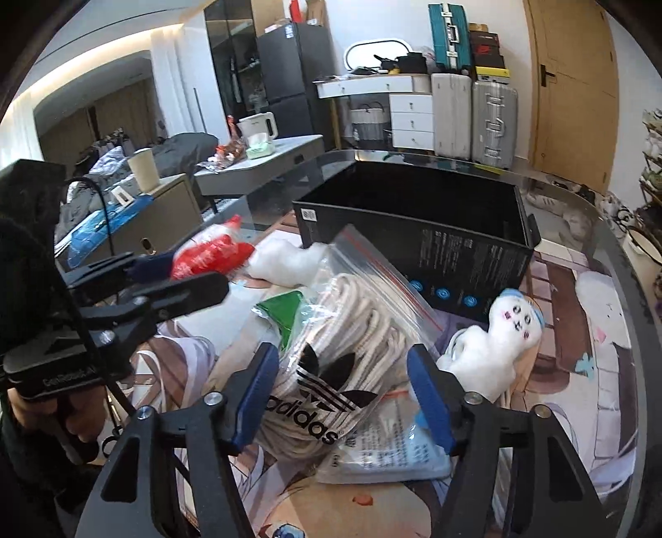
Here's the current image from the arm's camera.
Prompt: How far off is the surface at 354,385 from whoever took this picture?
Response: 11.1 cm.

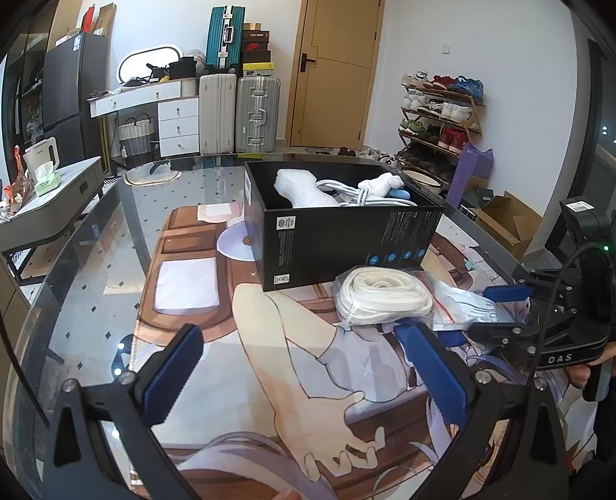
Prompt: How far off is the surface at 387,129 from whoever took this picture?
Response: 224.5 cm.

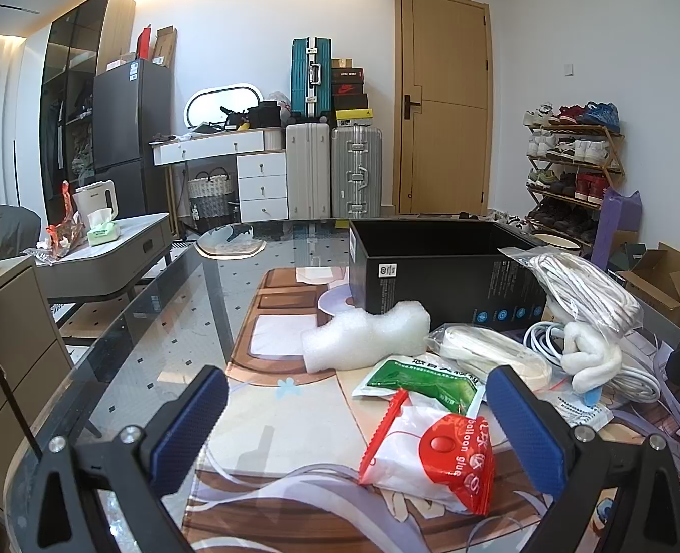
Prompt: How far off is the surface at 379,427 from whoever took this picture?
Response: 15.3 cm.

